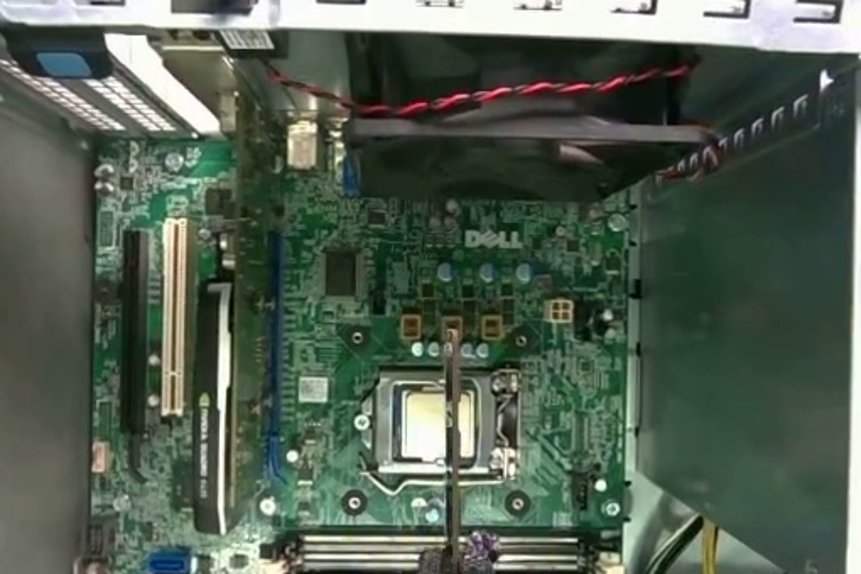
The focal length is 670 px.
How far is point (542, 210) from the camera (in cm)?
30.9
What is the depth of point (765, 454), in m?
0.207
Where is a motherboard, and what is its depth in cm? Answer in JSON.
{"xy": [277, 306], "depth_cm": 29.6}
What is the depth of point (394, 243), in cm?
30.7
